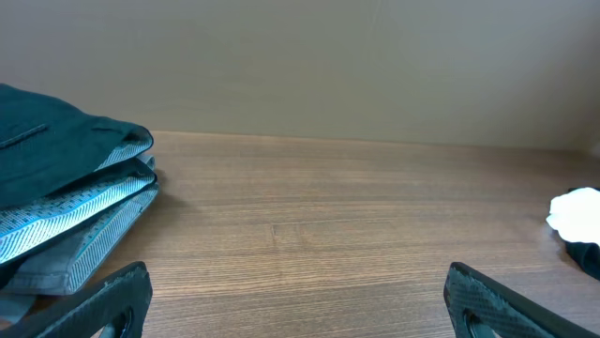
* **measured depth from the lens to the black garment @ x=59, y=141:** 29.8 centimeters
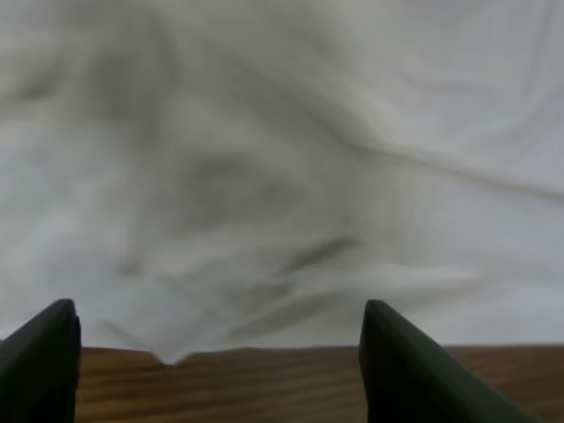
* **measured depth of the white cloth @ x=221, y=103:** 15.6 centimeters
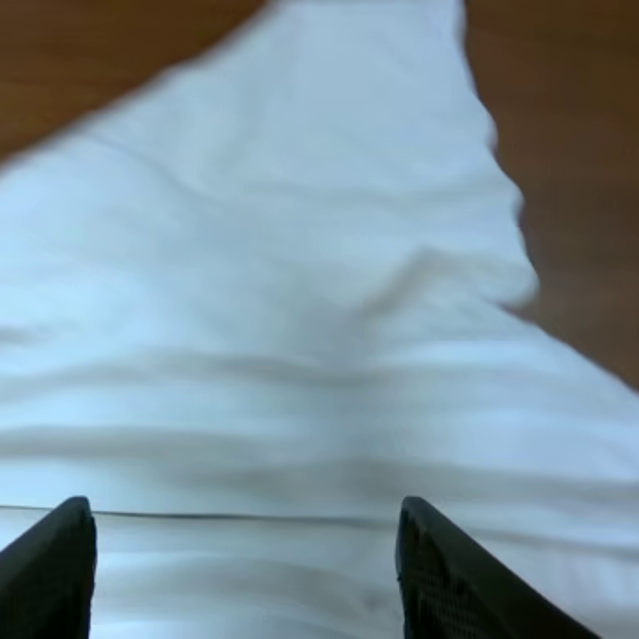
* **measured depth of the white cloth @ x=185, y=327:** 23.5 centimeters
